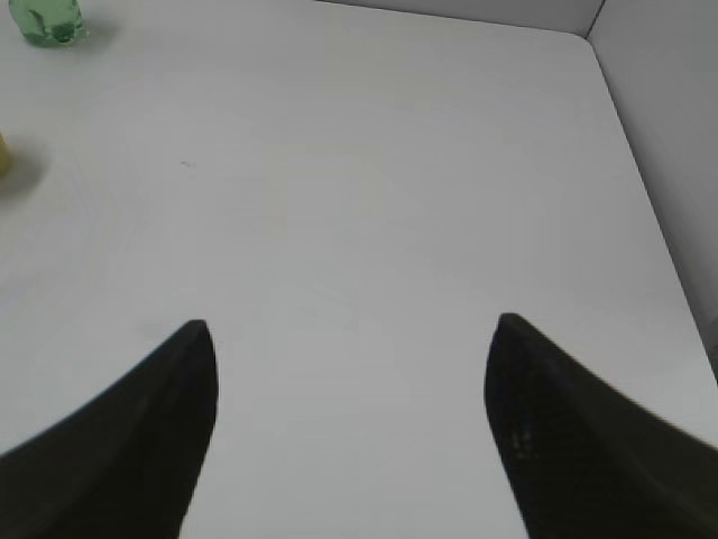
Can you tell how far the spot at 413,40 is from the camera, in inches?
approx. 23.8 in
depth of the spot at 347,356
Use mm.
approx. 358 mm
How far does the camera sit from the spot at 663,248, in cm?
approx. 44.8 cm
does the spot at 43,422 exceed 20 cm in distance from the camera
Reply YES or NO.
YES
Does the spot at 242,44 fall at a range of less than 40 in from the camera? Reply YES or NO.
YES
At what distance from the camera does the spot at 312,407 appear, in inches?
approx. 13.2 in
